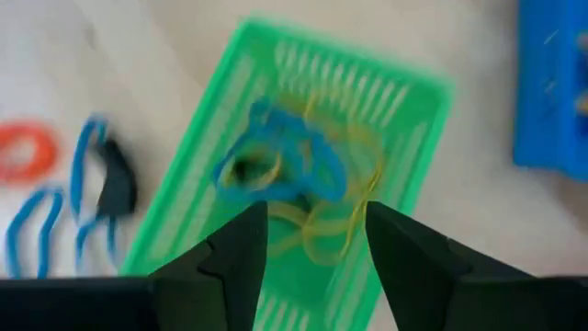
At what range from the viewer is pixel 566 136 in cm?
13.7

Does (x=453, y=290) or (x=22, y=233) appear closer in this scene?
(x=453, y=290)

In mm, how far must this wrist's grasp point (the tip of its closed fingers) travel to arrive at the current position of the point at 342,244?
87

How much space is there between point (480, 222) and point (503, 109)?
2.97 inches

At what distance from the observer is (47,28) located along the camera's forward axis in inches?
9.28

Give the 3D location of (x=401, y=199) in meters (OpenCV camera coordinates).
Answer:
(0.053, 0.017, 0.145)

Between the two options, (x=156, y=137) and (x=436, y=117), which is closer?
(x=436, y=117)

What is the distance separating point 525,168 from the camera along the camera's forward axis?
0.187 m

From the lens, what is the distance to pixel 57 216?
0.210 metres

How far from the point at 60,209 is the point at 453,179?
269 mm

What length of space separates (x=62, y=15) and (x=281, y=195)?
0.755 feet

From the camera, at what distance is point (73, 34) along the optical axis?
0.763 feet

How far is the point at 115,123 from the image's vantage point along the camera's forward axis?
0.217 meters

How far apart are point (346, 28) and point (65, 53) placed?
0.710 feet

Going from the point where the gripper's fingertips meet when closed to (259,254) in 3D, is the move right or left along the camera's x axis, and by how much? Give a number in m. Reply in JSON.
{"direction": "left", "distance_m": 0.020}

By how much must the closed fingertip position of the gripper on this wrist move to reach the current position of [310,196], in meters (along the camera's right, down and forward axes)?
(0.000, 0.002, 0.081)

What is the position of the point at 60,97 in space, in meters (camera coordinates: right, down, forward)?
(-0.177, -0.050, 0.225)

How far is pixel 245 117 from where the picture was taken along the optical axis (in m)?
0.186

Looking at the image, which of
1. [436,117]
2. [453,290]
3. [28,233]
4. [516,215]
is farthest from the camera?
[28,233]

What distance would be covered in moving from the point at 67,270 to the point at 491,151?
0.294 metres

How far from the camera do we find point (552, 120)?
5.88 inches

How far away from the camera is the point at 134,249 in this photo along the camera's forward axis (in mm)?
134

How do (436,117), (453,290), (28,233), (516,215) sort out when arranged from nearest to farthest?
1. (453,290)
2. (436,117)
3. (516,215)
4. (28,233)

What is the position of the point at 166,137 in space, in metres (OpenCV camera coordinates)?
(-0.090, -0.019, 0.211)

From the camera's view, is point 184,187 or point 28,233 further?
point 28,233

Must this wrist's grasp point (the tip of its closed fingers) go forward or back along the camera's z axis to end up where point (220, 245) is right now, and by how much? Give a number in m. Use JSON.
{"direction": "back", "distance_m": 0.040}

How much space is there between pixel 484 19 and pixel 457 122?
77 millimetres
